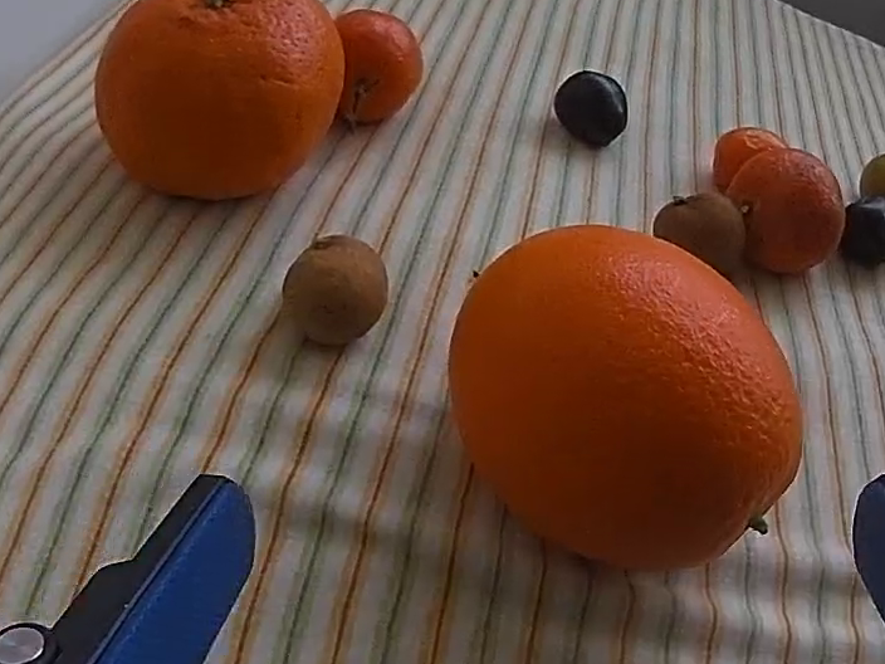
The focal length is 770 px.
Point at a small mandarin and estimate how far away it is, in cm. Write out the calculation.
Pixel: (380, 64)
Opposite edges: (379, 10), (380, 123)
Size in the image = √((380 - 379)² + (123 - 10)²) = 113 px
Physical size ≈ 3.7 cm
Distance = focal length · physical size / size in the image = 770 · 3.7 / 113 = 25.2 cm
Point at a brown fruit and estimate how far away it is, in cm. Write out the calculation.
Pixel: (336, 287)
Opposite edges: (295, 332), (376, 251)
Size in the image = √((376 - 295)² + (332 - 251)²) = 115 px
Physical size ≈ 2.7 cm
Distance = focal length · physical size / size in the image = 770 · 2.7 / 115 = 18.1 cm
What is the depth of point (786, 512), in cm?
17.4
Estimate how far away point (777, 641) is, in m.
0.147
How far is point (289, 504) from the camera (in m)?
0.147
